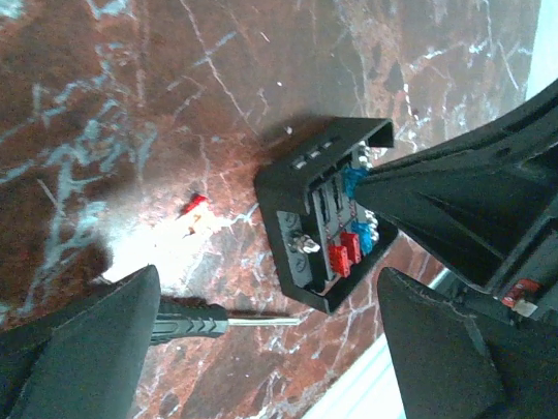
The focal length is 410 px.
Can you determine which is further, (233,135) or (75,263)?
(233,135)

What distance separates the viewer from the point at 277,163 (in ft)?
0.684

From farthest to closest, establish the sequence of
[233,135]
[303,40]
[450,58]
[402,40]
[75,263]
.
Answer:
[450,58] → [402,40] → [303,40] → [233,135] → [75,263]

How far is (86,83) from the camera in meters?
0.134

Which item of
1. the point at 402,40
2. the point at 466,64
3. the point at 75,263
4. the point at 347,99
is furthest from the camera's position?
the point at 466,64

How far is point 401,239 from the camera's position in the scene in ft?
1.185

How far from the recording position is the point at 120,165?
0.149 metres

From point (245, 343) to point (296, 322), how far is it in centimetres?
4.4

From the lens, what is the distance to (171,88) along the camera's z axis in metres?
0.159

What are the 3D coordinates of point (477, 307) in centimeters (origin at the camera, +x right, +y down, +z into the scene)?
(23.7, 11.7, 48.1)

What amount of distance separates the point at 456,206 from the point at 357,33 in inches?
5.07

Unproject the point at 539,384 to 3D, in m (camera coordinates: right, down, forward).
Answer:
(0.043, 0.029, 0.066)

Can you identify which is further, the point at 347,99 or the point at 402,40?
the point at 402,40

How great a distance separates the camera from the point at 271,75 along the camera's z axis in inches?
7.85

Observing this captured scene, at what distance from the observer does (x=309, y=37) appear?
216 millimetres

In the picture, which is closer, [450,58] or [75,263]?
[75,263]

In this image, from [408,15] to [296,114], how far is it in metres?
0.142

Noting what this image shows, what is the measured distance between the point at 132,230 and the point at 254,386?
134 mm

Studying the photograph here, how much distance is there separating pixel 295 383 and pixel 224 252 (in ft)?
0.415

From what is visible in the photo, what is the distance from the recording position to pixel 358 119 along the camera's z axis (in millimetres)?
240

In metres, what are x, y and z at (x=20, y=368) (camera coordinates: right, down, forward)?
(-0.046, 0.028, 0.069)

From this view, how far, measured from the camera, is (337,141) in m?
0.221

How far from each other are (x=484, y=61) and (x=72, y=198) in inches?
17.54
